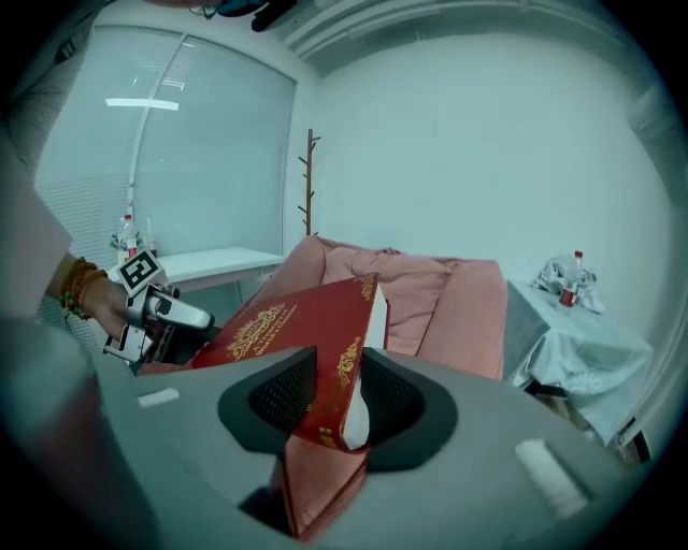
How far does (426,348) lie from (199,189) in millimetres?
1367

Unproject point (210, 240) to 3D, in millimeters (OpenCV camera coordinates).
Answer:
(-879, -216, 905)

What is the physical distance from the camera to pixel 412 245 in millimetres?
1003

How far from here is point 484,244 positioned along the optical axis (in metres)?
0.739

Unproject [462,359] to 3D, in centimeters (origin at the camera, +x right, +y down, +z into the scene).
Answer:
(19.8, 14.3, 21.2)

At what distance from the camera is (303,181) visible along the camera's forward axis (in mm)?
1343

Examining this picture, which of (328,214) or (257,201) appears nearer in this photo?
(257,201)

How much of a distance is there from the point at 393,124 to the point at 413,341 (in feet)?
4.375

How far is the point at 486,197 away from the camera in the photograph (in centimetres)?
68.0

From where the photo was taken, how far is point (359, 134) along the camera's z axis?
1046 millimetres

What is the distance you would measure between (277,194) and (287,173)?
21.1 cm

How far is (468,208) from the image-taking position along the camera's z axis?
757 mm

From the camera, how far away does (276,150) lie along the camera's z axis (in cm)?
110.3

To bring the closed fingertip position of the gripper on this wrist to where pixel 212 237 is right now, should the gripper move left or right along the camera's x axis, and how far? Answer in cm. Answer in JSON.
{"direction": "left", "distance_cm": 86.3}

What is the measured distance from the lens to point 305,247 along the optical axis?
0.568m

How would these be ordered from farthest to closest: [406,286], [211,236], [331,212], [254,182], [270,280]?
[331,212], [254,182], [211,236], [270,280], [406,286]

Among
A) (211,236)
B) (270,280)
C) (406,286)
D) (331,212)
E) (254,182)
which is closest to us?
(406,286)

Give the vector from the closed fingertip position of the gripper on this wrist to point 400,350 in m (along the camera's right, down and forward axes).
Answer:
(0.149, 0.138, 0.253)

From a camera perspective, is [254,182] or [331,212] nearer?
[254,182]

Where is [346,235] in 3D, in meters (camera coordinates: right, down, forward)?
(0.040, -0.294, 1.284)

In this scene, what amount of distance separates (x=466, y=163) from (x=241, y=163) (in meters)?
1.464

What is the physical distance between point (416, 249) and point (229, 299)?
1355 millimetres

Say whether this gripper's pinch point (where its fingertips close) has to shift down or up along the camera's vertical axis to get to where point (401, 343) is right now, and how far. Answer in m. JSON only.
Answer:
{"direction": "down", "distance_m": 0.120}

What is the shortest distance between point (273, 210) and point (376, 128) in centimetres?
103.1

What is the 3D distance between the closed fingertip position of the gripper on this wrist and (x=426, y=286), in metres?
0.335

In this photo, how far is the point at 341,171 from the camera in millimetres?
1208
